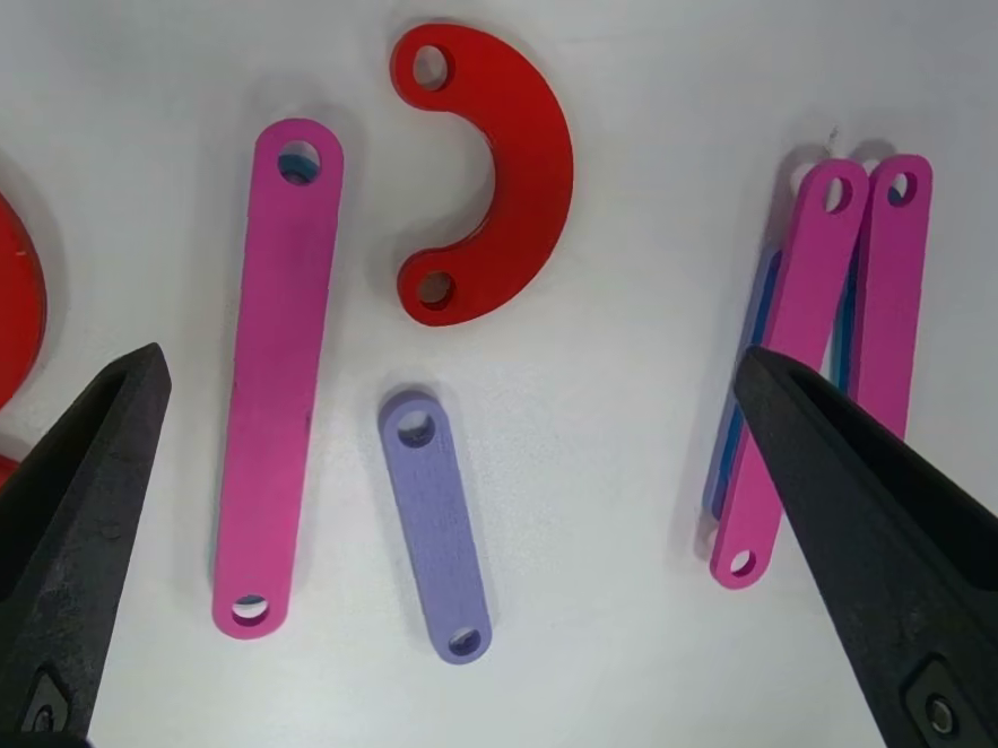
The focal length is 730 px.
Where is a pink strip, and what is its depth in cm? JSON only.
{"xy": [292, 207], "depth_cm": 16.3}
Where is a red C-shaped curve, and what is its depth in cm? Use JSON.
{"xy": [493, 92], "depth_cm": 17.0}
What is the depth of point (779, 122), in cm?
19.5
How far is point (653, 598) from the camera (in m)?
0.238
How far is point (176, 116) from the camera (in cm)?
15.9
